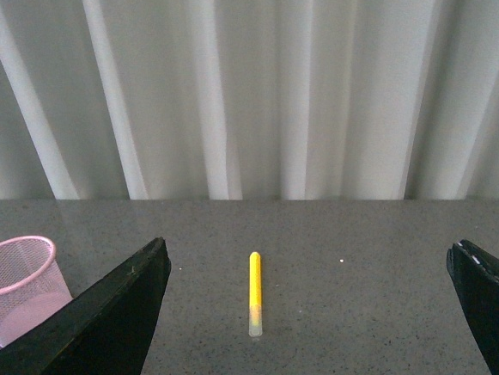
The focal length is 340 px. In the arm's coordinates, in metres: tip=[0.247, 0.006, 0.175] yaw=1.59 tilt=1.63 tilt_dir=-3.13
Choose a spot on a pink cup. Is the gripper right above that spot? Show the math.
Pink cup: at (27, 285)
Spot straight below the gripper: below the picture
Error right in the picture ≈ -0.273 m
Error up in the picture ≈ 0.185 m
Picture right, in the arm's axes = (cos(yaw), sin(yaw)) = (cos(1.59), sin(1.59)) = (-0.019, 1.000)
Picture up, in the arm's axes = (-sin(yaw), cos(yaw)) = (-1.000, -0.019)
Move = error right × picture right + error up × picture up = -0.273 × (-0.019, 1.000) + 0.185 × (-1.000, -0.019) = (-0.180, -0.277) m
Target = tip + move = (0.247, 0.006) + (-0.180, -0.277) = (0.067, -0.271) m
Distance to move = √((-0.180)² + (-0.277)²) = 0.330 m
Lined up (within 0.02 m)? 0.330 ≥ 0.02, so no
